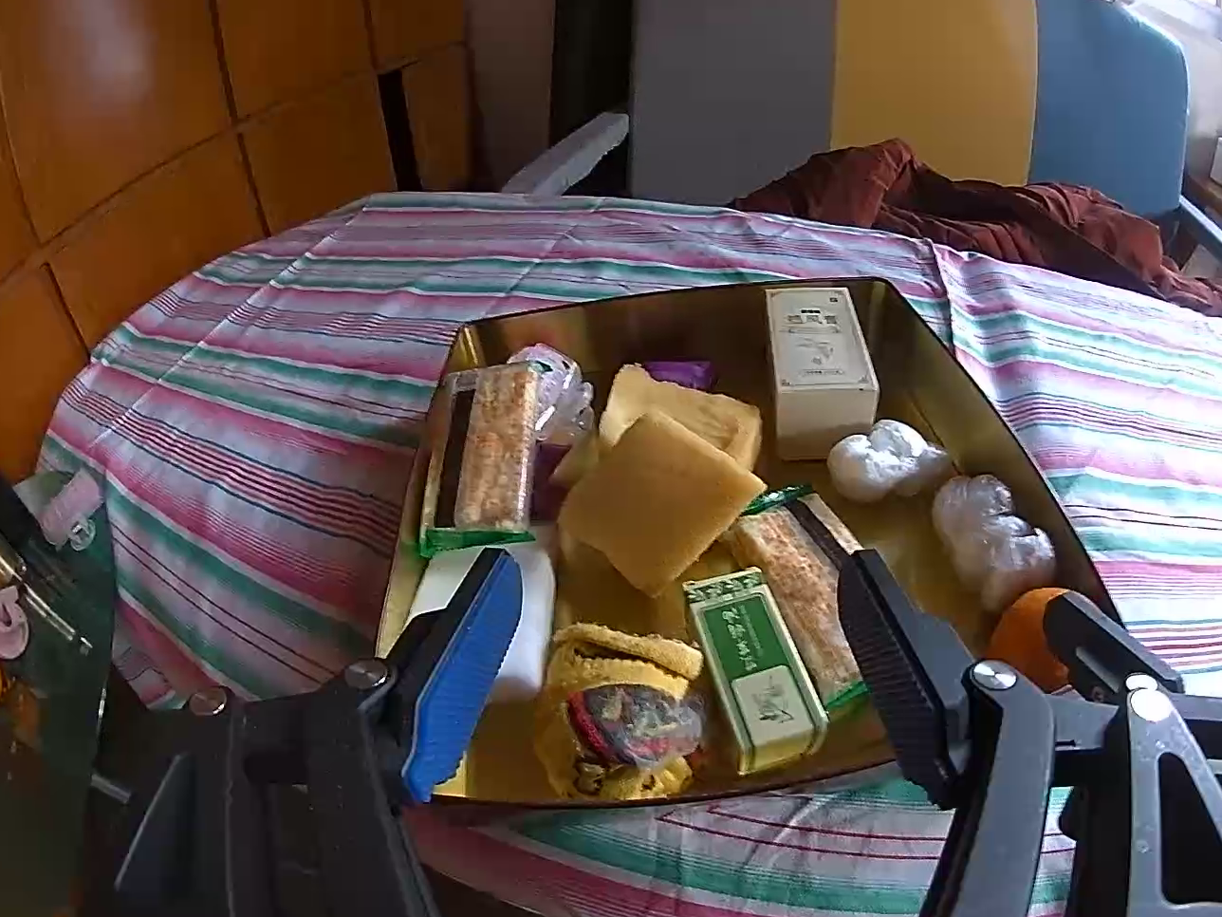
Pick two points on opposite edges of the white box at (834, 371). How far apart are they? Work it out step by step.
Real size ≈ 5.3 cm
Opposite edges: (771, 376), (873, 369)
Apparent size = √((873 - 771)² + (376 - 369)²) = 102 px
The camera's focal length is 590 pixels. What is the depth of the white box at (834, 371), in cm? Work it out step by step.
Distance = focal length · real size / apparent size = 590 · 5.3 / 102 = 30.7 cm
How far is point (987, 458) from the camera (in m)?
0.267
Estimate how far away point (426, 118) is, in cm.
109.7
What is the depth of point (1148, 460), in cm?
29.4
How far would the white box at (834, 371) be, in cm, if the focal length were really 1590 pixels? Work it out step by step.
Distance = focal length · real size / apparent size = 1590 · 5.3 / 102 = 82.6 cm
